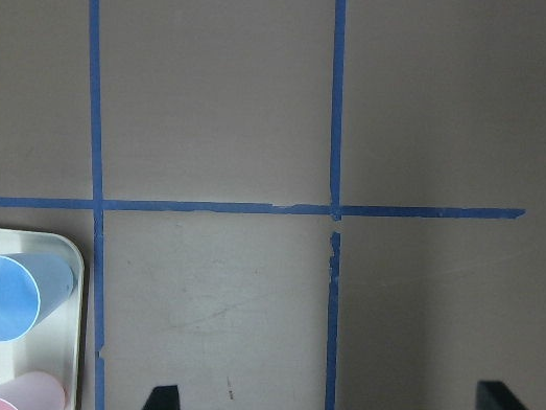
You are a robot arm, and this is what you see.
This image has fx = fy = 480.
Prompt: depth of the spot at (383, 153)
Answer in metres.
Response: About 0.474 meters.

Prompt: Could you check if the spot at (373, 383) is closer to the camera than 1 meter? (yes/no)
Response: Yes.

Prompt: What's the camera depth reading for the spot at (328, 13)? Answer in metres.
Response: About 0.469 meters.

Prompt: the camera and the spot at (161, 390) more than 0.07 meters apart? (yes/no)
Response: Yes.

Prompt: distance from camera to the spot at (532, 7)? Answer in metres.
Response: About 0.456 meters.

